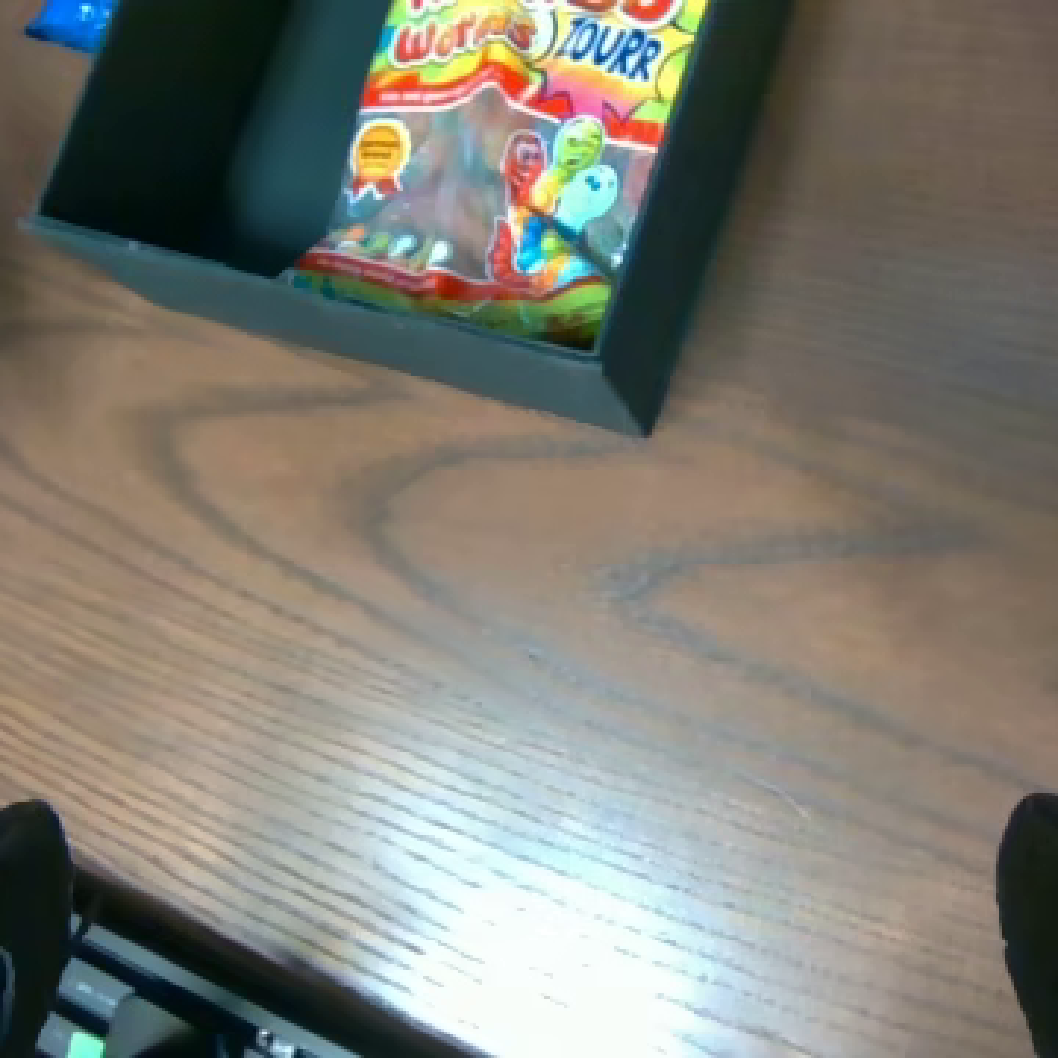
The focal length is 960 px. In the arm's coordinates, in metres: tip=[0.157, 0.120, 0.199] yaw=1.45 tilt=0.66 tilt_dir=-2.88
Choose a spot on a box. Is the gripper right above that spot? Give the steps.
Box: pixel (192, 189)
Spot straight below the gripper: (710, 754)
Offset right in the picture: about -0.186 m
Offset up in the picture: about 0.205 m
Picture right, in the arm's axes = (cos(yaw), sin(yaw)) = (cos(1.45), sin(1.45)) = (0.121, 0.993)
Picture up, in the arm's axes = (-sin(yaw), cos(yaw)) = (-0.993, 0.121)
Move = offset right * picture right + offset up * picture up = -0.186 * (0.121, 0.993) + 0.205 * (-0.993, 0.121) = (-0.226, -0.160) m
Goal = tip + move = (0.157, 0.120) + (-0.226, -0.160) = (-0.069, -0.040) m
Distance to move = sqrt((-0.226)^2 + (-0.160)^2) = 0.277 m
Lined up (within 0.02 m)? 0.277 >= 0.02, so no
